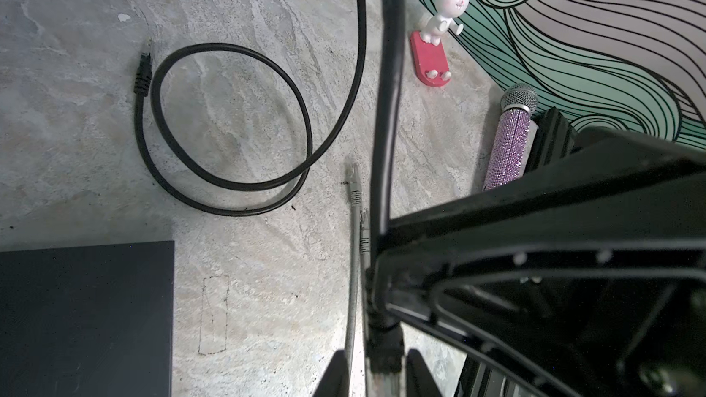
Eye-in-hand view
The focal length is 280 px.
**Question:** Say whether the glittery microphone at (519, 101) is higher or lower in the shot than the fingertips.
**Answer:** higher

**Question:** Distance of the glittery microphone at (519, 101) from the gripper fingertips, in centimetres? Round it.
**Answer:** 42 cm

